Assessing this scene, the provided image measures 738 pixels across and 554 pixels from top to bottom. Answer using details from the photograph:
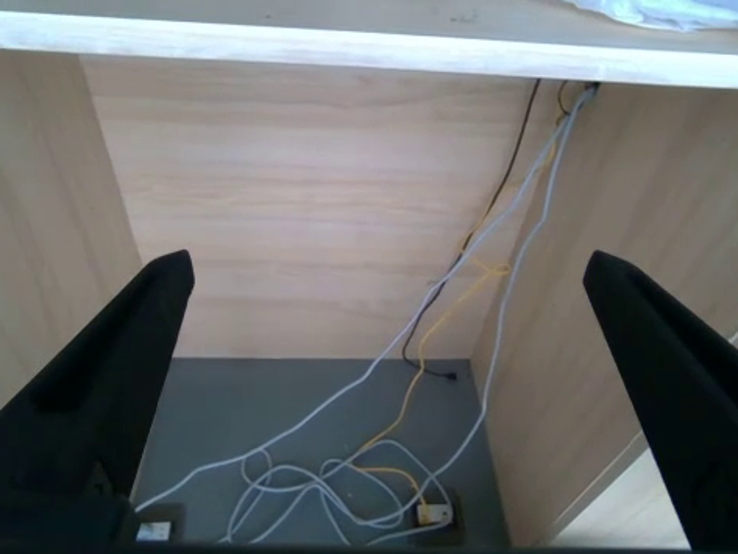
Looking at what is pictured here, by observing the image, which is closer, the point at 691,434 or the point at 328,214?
the point at 691,434

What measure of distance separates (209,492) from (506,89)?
36.47 inches

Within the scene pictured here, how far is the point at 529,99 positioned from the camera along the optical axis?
83.1 cm

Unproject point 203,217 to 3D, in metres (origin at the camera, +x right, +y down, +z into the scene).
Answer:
(-0.302, -0.107, 0.951)

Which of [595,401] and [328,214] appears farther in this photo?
[328,214]

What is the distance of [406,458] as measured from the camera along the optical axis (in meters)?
1.108

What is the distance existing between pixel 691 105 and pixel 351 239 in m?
0.584

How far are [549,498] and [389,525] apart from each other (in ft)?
1.074

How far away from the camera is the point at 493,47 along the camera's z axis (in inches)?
10.77

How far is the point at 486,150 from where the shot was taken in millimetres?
891

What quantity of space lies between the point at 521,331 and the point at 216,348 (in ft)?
2.252

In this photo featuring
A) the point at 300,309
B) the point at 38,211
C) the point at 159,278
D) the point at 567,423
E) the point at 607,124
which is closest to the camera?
the point at 159,278

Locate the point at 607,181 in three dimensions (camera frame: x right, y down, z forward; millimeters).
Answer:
(333, -132, 736)

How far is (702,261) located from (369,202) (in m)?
0.539

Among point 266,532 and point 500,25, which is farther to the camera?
point 266,532

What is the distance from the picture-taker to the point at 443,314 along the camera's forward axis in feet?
3.835

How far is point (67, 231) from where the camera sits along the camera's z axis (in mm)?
725

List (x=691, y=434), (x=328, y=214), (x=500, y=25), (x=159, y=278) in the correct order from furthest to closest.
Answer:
(x=328, y=214), (x=500, y=25), (x=159, y=278), (x=691, y=434)

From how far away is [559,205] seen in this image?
0.868 metres

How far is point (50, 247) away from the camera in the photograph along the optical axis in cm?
68.4

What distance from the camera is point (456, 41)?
0.271 metres

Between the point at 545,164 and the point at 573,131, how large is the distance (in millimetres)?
78

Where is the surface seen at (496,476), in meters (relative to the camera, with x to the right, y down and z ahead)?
(0.271, 0.424, 1.100)
